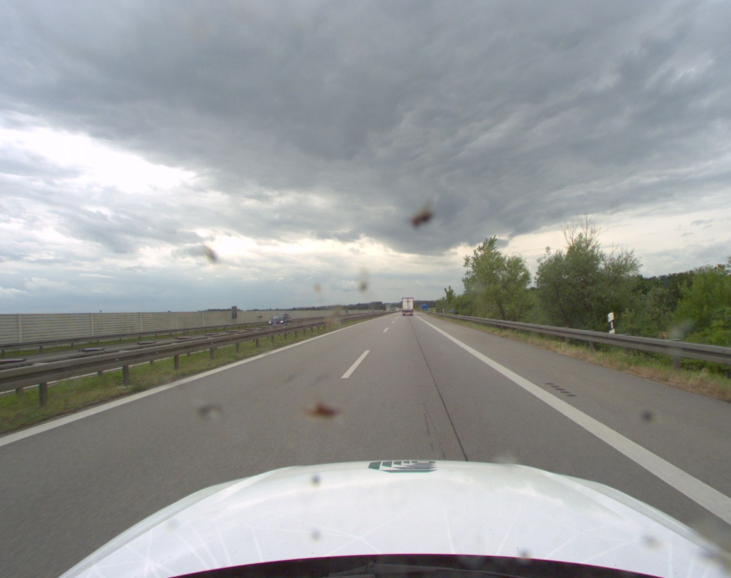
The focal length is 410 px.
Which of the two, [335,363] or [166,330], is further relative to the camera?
[166,330]

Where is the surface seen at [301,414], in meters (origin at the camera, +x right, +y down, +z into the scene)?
(-0.90, 1.78, 5.90)

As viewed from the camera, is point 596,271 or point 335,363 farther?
point 596,271

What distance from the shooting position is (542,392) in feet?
22.5

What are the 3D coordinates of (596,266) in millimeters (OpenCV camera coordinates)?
(11430, -1091, 19351)

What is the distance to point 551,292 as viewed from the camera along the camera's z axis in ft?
66.2

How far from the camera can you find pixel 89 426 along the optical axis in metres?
5.68

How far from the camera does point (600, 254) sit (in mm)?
19096

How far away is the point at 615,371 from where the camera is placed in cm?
868

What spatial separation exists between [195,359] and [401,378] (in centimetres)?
711

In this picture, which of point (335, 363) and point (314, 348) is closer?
point (335, 363)

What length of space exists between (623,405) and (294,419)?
4.77 metres

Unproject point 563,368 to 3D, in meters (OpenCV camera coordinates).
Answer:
(4.74, 1.86, 9.34)

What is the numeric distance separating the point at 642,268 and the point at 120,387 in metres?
21.1

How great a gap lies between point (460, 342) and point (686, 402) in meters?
11.6

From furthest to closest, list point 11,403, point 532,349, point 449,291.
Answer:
point 449,291 > point 532,349 > point 11,403

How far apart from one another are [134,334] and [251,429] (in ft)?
93.0

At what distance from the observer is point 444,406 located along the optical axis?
19.9 feet

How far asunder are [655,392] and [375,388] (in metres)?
4.84

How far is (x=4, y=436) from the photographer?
5.42m

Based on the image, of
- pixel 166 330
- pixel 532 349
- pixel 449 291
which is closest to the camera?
pixel 532 349

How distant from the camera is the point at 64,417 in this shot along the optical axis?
6.30 m

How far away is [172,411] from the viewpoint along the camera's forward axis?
650cm
